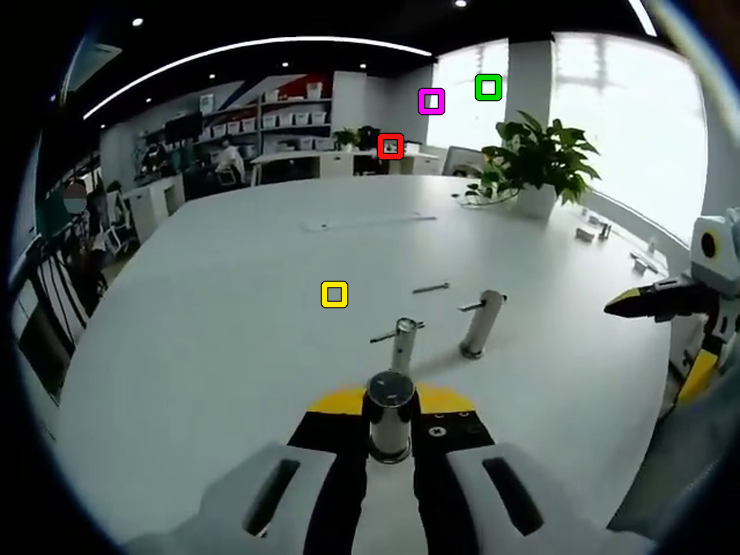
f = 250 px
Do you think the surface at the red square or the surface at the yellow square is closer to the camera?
surface at the yellow square
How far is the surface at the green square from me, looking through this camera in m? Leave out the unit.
2.33
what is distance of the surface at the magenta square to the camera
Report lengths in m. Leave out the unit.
3.42
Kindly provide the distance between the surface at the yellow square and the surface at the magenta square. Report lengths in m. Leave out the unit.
4.60
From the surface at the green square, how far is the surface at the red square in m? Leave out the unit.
1.82
